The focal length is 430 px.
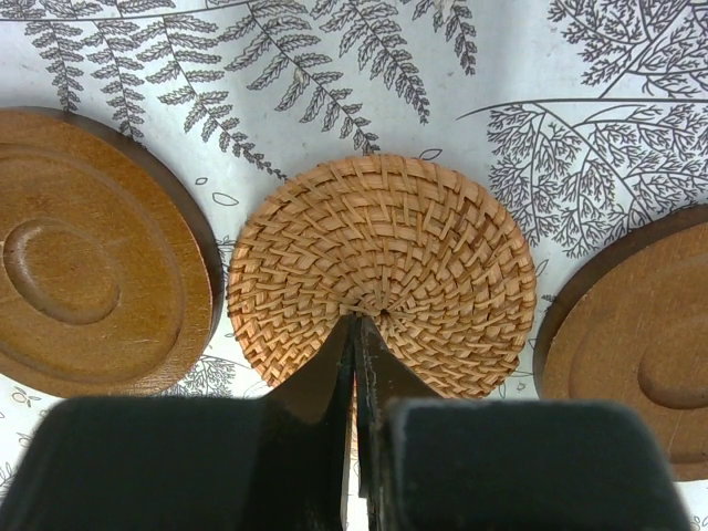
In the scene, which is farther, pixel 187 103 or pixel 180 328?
pixel 180 328

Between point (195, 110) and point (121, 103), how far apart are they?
0.076ft

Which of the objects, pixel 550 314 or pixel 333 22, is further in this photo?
pixel 550 314

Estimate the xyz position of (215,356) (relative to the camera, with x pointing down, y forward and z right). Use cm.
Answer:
(3.4, 17.0, -5.6)

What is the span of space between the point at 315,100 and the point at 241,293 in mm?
69

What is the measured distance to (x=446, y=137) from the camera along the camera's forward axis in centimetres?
12.9

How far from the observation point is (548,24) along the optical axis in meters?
0.114

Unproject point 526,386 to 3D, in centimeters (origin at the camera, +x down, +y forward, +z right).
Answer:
(4.5, 16.6, 6.5)

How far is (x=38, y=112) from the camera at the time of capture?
0.405ft

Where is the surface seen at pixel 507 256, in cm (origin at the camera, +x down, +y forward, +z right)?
(-0.5, 13.6, 4.7)

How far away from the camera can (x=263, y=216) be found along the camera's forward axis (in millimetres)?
138

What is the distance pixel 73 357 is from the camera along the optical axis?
164 mm

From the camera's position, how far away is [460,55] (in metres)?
0.119

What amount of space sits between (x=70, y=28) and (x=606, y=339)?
191mm

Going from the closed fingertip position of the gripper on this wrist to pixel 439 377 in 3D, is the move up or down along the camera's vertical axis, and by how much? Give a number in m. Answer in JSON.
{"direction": "down", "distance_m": 0.020}

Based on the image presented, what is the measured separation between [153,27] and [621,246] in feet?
0.506

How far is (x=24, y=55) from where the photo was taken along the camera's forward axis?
0.126 m

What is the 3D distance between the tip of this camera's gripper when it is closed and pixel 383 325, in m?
0.010

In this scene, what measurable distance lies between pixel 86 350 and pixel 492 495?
6.83 inches

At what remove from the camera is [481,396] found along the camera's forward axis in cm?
16.1

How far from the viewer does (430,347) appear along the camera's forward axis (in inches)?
5.98

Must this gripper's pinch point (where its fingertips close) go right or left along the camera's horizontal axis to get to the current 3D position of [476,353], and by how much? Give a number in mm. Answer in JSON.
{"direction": "right", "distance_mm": 42}

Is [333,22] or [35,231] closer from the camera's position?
[333,22]

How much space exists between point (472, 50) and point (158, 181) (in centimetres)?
9.9

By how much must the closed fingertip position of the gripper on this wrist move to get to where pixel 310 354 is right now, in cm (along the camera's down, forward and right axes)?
(1.2, 0.9, -1.7)
